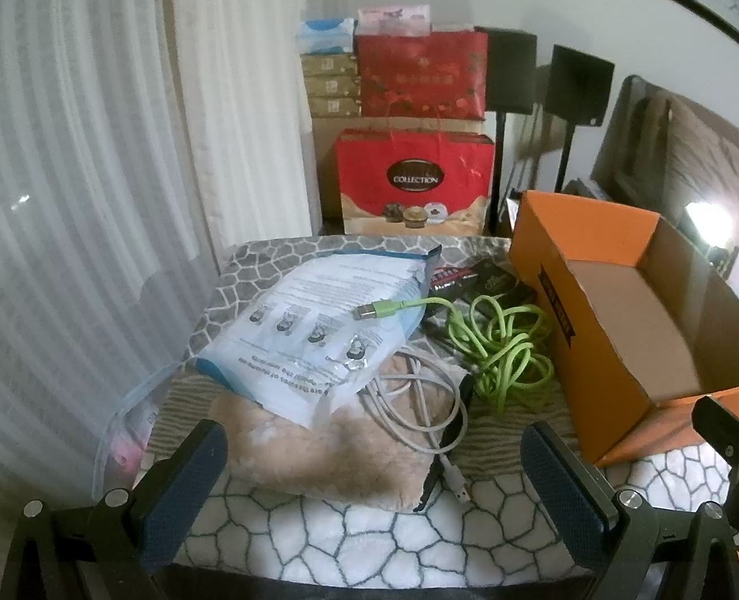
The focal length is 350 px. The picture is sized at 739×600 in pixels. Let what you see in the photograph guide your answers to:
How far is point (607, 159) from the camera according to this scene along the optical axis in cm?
94.5

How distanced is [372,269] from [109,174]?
346mm

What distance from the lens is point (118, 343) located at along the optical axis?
1.390ft

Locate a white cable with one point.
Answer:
(410, 401)

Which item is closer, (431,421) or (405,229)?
(431,421)

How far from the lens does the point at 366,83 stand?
0.673 meters

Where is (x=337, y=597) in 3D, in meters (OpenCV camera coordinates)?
(-0.022, 0.200, 0.173)

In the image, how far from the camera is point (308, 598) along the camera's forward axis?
0.173 metres

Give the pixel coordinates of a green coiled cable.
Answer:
(501, 339)

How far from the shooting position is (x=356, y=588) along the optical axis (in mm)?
174

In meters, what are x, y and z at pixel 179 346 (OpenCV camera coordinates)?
(-0.322, 0.074, 0.530)

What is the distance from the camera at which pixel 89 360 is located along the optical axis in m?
0.379

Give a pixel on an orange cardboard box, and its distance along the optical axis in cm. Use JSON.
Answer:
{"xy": [620, 390], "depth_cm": 18.4}

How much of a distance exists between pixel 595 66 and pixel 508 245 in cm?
73.6

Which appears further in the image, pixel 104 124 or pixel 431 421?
pixel 104 124

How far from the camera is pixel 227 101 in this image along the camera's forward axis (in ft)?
1.314

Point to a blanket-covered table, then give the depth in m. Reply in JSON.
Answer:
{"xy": [354, 537], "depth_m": 0.198}

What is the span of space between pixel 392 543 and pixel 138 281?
1.519 feet

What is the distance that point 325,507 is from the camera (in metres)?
0.215

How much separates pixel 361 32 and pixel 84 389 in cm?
83.5

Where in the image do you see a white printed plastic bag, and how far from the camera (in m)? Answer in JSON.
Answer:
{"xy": [320, 327], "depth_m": 0.281}

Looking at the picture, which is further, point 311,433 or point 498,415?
point 498,415
